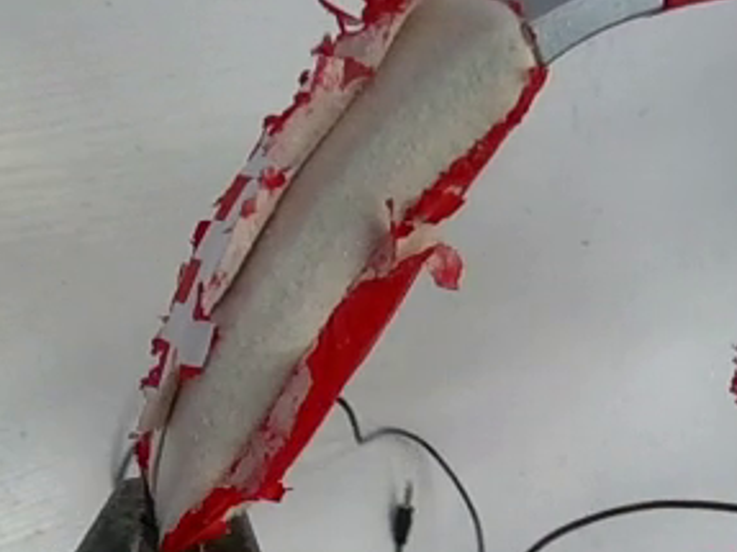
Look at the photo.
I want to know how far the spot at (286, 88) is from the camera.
About 18 in from the camera.

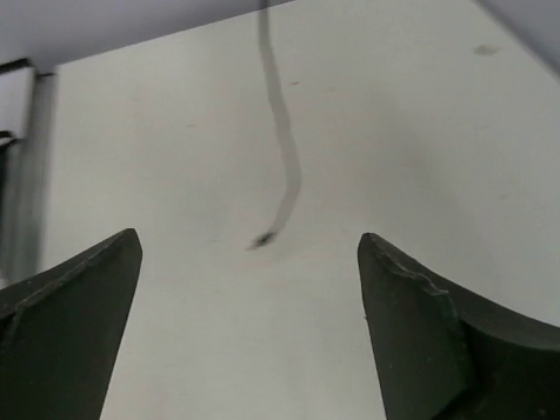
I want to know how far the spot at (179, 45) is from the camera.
About 29 in from the camera.

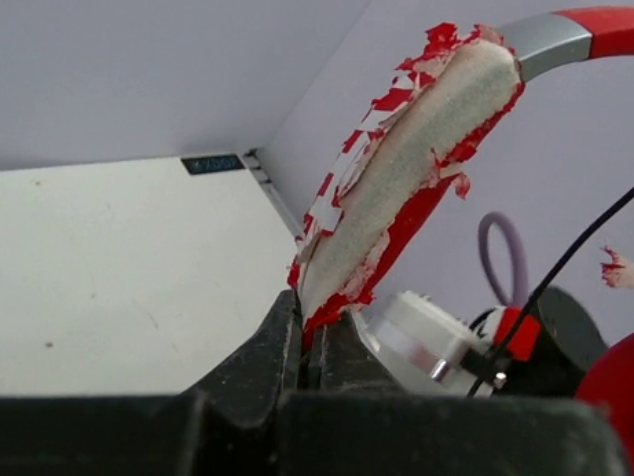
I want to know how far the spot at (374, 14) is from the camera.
About 30 in from the camera.

